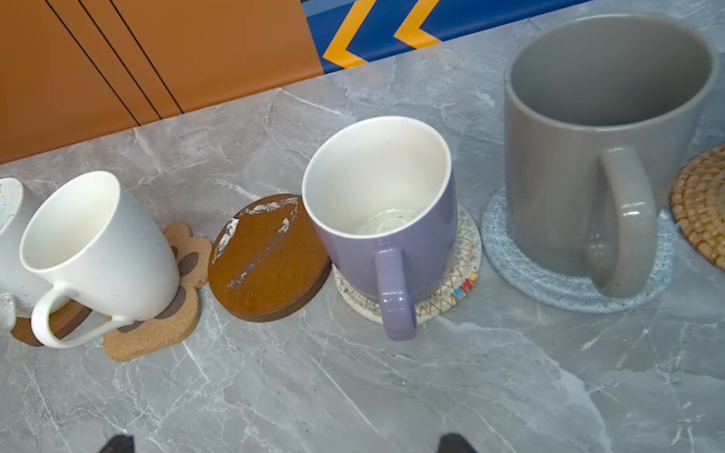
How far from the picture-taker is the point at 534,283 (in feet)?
0.941

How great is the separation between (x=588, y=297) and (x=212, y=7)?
431 millimetres

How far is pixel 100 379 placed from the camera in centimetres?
32.3

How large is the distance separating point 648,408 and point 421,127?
177mm

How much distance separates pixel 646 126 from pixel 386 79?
0.293 m

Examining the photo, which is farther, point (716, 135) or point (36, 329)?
point (716, 135)

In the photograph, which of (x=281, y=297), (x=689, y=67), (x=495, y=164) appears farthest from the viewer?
(x=495, y=164)

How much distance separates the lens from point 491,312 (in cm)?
29.0

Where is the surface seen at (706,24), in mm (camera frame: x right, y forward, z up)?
(267, 386, 151)

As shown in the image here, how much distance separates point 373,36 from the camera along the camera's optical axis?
48.5 centimetres

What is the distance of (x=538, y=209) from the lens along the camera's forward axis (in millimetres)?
251

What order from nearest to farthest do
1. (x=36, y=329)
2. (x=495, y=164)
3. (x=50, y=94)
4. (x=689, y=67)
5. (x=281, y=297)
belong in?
(x=689, y=67) < (x=36, y=329) < (x=281, y=297) < (x=495, y=164) < (x=50, y=94)

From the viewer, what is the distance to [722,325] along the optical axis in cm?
26.1

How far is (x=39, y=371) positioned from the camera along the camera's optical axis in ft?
1.117

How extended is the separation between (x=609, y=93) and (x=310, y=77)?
0.345 metres

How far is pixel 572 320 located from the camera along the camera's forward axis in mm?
277

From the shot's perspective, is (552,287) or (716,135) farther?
(716,135)

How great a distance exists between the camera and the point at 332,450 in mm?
262

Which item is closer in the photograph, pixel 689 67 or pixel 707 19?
pixel 689 67

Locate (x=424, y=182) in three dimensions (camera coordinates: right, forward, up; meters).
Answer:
(0.038, 0.294, 0.028)

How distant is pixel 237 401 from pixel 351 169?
16.8 centimetres

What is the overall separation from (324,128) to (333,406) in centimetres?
25.5

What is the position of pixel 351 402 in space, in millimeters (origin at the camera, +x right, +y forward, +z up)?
(-9, 275, -103)
